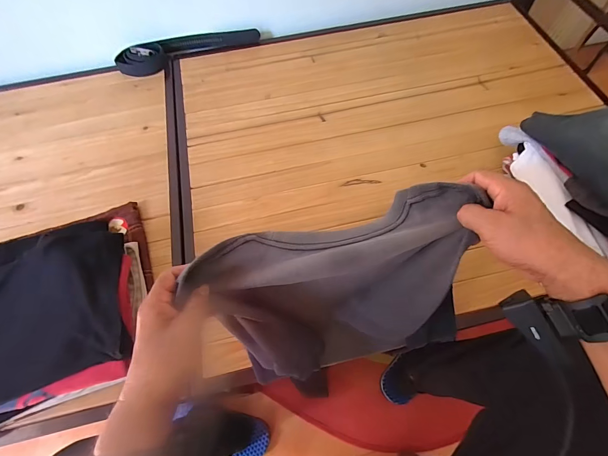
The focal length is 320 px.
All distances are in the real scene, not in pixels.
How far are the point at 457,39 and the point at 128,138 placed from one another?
0.829 meters

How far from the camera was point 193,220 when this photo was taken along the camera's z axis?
0.591 m

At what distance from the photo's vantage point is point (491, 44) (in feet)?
2.578

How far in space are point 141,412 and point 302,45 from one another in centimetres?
85.2

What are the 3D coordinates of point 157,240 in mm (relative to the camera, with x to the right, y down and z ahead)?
(-272, 23, 584)

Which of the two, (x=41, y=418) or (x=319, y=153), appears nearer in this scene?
(x=41, y=418)

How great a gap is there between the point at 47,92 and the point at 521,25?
3.982ft

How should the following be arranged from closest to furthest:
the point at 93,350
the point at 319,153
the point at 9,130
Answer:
the point at 93,350, the point at 319,153, the point at 9,130

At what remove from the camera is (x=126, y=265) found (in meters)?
0.484

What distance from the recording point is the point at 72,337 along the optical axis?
42.7 centimetres

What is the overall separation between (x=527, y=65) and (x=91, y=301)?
3.291 feet

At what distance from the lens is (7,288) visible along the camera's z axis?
1.480 ft

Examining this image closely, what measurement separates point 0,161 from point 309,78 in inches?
27.49

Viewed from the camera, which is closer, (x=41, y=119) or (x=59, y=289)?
(x=59, y=289)

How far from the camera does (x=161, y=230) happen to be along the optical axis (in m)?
0.597

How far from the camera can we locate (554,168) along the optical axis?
49.8 cm

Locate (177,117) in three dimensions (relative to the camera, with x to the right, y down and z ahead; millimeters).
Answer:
(-285, -249, 713)

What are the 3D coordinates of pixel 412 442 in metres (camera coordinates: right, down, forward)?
(0.248, 0.493, 0.725)

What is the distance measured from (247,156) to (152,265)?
0.921 feet

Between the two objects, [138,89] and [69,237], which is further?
[138,89]

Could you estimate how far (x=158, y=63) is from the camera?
79.0 cm

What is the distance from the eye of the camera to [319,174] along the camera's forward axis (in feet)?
2.091

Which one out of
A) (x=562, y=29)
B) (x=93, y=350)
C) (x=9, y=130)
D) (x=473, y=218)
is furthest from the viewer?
(x=562, y=29)
